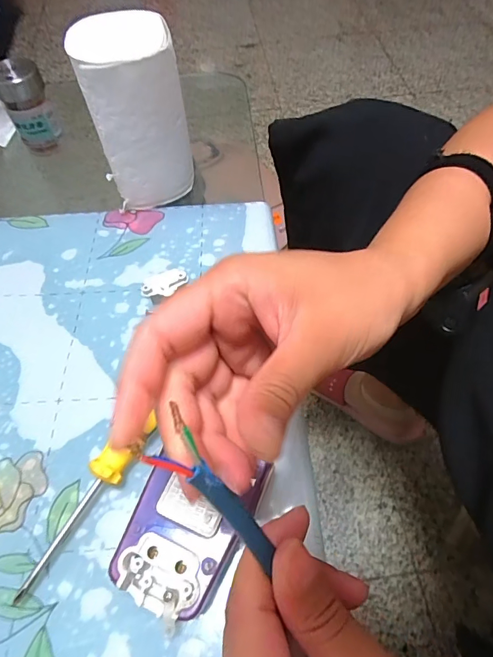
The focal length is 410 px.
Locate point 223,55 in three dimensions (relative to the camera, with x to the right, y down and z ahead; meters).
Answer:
(-0.089, -1.048, 1.586)

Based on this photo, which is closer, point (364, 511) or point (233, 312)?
point (233, 312)

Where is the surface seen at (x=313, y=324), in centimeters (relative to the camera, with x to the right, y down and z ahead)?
(2.6, -0.1, 15.9)

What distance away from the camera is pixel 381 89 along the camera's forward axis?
1.314 m

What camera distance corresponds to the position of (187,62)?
1.517 meters

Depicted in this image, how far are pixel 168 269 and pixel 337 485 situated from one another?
509 mm

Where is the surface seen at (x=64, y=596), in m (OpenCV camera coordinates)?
(-0.103, 0.151, 0.236)

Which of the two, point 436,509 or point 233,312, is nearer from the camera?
point 233,312

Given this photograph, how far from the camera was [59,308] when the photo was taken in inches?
13.45

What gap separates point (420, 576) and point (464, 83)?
4.774 feet

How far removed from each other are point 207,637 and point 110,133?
13.94 inches

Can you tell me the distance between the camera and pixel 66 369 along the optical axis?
1.017ft

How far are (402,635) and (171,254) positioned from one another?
59.6cm

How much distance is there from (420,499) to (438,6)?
82.35 inches

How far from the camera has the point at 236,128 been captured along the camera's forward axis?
127.6cm

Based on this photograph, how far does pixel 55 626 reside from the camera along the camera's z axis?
9.01 inches

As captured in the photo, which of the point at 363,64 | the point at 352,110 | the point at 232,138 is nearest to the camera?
the point at 352,110

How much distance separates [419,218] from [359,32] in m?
1.867

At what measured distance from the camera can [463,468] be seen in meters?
0.373

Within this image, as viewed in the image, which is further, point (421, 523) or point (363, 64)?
point (363, 64)

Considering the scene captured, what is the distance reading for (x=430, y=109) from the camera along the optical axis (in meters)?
1.207

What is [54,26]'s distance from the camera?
178.5cm

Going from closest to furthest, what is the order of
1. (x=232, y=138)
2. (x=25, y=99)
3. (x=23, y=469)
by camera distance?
1. (x=23, y=469)
2. (x=25, y=99)
3. (x=232, y=138)
